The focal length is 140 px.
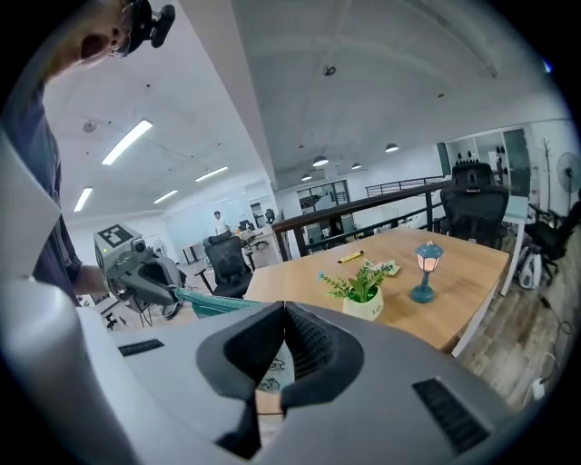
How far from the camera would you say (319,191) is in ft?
21.372

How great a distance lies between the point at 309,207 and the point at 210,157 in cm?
479.5

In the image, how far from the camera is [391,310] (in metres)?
0.328

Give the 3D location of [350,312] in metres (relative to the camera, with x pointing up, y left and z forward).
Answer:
(-0.216, -0.178, 0.335)

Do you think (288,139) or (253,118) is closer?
(253,118)

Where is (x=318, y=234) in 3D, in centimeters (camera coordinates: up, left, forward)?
(5.3, -167.4, 733.4)

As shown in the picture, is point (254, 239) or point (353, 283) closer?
point (353, 283)

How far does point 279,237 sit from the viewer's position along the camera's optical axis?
1.009 metres

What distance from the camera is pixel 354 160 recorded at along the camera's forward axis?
5541 millimetres

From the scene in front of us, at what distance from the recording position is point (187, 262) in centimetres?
483.0

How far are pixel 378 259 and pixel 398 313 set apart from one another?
0.359 meters

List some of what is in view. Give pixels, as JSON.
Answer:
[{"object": "teal band", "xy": [213, 305]}]

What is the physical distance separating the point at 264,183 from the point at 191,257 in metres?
4.215

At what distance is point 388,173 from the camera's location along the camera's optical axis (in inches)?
196.34

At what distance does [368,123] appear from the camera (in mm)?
3437

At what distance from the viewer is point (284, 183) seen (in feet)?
20.085

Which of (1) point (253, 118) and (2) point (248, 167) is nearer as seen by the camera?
(1) point (253, 118)

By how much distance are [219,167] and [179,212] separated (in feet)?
8.194
